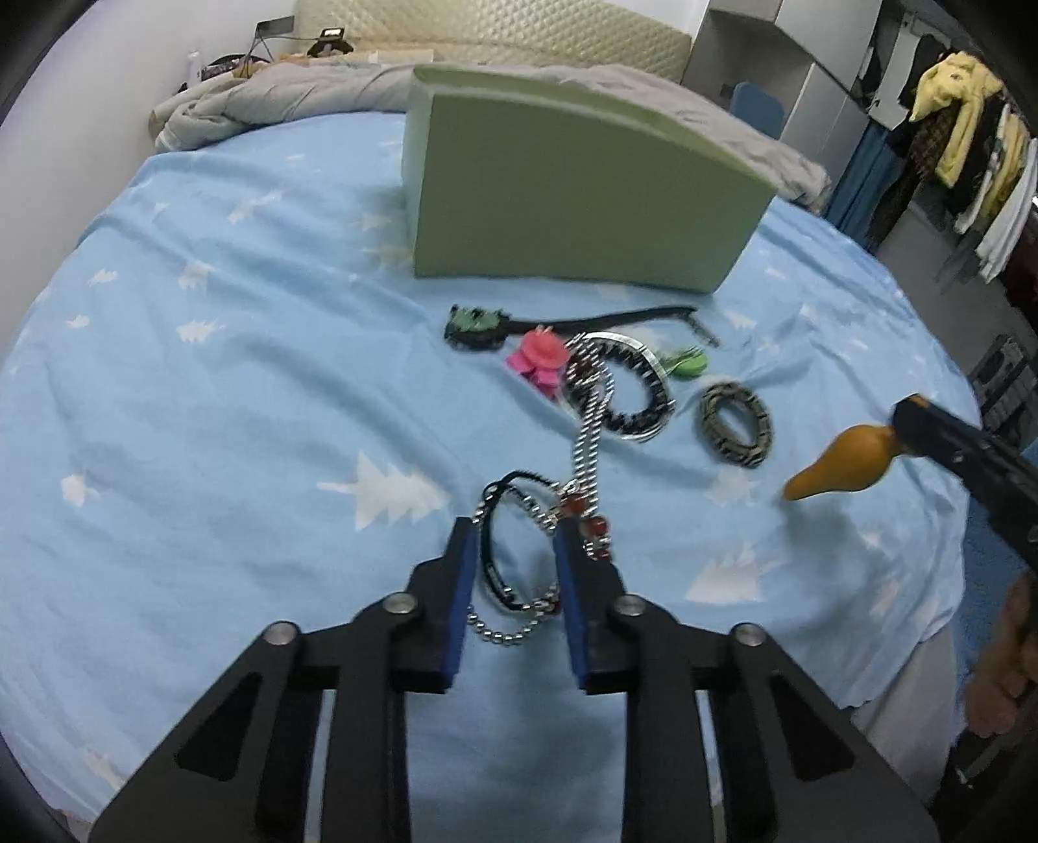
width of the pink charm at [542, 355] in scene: 2.3 centimetres
